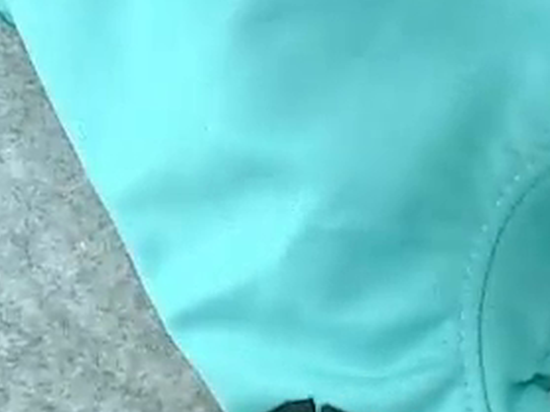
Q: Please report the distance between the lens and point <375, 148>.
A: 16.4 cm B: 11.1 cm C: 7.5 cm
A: A
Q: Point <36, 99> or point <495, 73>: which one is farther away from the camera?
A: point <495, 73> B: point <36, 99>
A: B
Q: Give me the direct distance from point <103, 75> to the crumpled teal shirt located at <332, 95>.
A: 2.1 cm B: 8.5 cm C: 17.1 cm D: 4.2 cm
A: D
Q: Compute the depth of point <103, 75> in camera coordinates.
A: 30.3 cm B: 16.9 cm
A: B
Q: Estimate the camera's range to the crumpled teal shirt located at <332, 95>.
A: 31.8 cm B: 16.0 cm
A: B
